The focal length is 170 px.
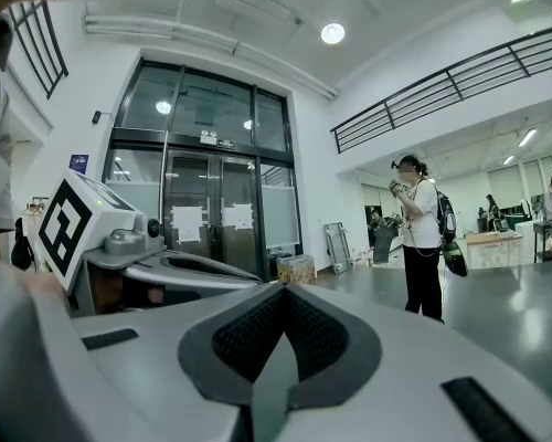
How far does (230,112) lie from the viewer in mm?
3194

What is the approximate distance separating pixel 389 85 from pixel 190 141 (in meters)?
4.592

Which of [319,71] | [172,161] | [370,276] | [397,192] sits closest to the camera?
[397,192]

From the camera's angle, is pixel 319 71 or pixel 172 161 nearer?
pixel 172 161

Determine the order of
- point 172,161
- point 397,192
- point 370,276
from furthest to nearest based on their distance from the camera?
1. point 370,276
2. point 172,161
3. point 397,192

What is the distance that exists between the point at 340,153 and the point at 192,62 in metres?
4.282

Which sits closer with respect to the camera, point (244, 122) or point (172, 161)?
point (172, 161)

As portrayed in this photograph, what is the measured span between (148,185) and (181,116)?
58.42 inches

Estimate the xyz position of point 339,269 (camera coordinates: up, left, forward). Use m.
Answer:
(-1.102, -1.413, 3.573)

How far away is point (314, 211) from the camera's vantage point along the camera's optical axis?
365.7 cm

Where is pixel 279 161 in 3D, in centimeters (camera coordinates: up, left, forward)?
(134.8, -8.1, 365.4)

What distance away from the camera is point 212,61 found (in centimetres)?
254.1

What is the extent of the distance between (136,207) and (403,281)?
4.563 m

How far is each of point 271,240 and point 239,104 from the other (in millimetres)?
3197

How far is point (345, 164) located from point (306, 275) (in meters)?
2.937

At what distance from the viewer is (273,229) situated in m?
3.499

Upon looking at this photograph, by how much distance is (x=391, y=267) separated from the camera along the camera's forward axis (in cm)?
333.6

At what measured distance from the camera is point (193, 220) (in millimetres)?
2642

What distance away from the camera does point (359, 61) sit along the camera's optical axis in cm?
304.2

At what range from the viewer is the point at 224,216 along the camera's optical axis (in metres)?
2.931

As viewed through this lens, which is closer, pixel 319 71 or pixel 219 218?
pixel 219 218

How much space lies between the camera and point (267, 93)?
12.159ft

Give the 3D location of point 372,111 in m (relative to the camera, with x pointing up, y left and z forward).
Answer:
(2.685, -2.390, 3.223)
